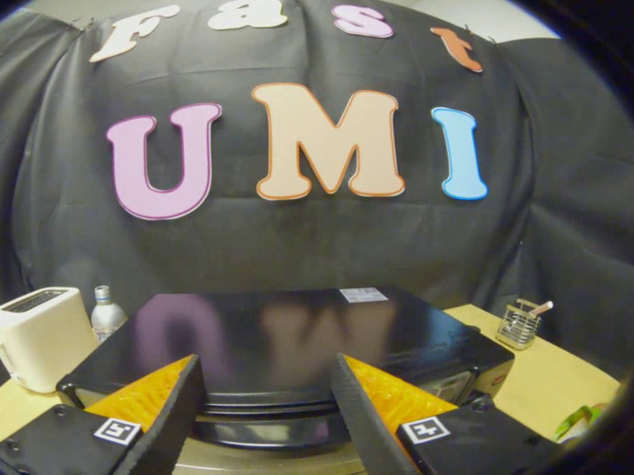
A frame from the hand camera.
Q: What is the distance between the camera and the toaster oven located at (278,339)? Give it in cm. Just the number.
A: 19.7
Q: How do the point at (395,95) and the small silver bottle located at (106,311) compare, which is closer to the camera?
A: small silver bottle located at (106,311)
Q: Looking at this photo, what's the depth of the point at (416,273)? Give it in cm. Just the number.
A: 67.8
